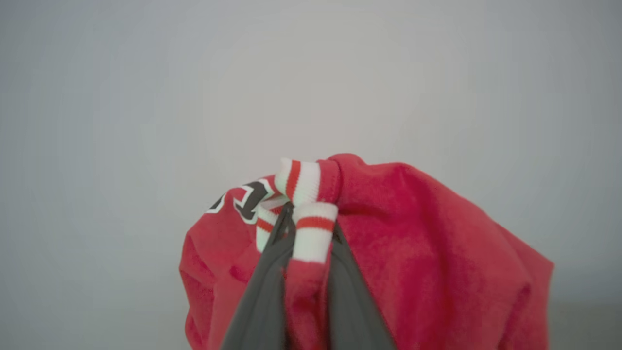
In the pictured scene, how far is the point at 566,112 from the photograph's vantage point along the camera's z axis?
33.9cm

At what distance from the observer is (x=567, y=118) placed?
0.342m

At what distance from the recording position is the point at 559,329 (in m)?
0.331
